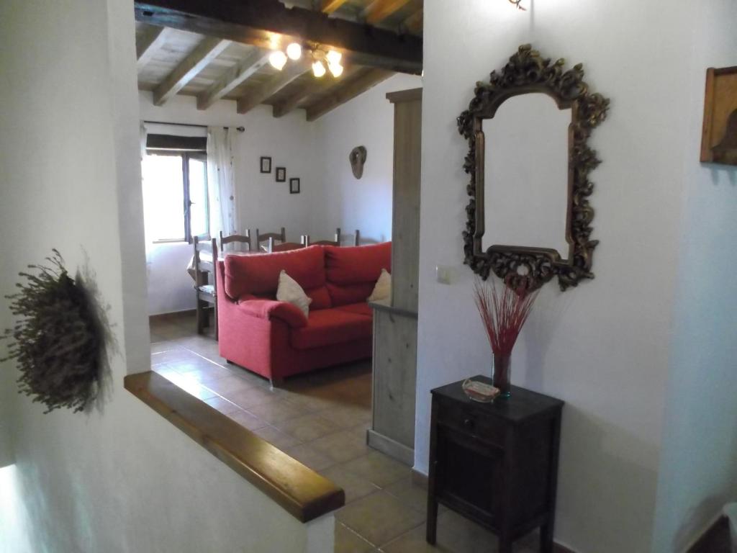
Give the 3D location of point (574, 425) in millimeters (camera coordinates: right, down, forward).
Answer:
(818, 590, 2225)

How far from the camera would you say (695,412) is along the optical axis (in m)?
2.19

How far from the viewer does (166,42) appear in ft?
16.7

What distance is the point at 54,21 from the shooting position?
2.04 m

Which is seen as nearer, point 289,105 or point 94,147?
point 94,147

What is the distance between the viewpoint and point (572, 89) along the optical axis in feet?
6.84

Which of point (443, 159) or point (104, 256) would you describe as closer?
point (104, 256)

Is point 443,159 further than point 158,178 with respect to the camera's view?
No

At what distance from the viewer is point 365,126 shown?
697cm

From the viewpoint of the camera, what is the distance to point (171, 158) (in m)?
6.61

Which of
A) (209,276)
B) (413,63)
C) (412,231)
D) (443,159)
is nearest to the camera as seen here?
(443,159)

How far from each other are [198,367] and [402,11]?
11.9ft

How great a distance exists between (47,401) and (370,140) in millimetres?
5383

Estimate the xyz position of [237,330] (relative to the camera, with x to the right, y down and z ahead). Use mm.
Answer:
(-1098, 451, 4711)

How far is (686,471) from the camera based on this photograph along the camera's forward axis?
220 centimetres

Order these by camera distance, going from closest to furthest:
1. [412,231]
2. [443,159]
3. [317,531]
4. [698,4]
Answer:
1. [317,531]
2. [698,4]
3. [443,159]
4. [412,231]

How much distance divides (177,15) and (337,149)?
3.78m

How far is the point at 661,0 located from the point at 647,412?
1.41 meters

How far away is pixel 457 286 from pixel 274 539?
1587 millimetres

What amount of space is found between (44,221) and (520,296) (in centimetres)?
204

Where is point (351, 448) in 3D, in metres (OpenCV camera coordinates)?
(-0.10, 1.03, 3.35)

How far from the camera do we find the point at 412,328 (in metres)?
3.10

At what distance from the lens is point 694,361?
2109 millimetres
